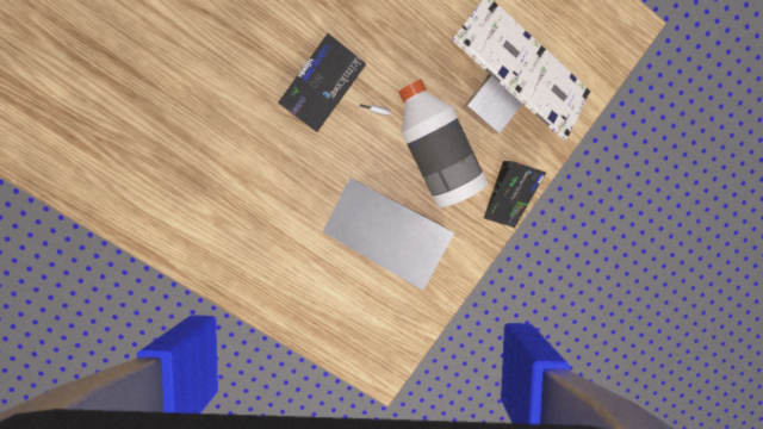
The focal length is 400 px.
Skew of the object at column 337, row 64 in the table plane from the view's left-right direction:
53°
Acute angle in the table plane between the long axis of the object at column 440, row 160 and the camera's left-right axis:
63°
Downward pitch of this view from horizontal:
81°
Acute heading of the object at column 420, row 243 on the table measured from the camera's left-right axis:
27°
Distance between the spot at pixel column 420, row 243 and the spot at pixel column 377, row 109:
7 in
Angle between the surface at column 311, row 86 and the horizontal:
0°
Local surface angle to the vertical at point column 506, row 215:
68°
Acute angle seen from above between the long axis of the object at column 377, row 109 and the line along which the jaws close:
13°
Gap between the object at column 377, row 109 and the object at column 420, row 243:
3 in
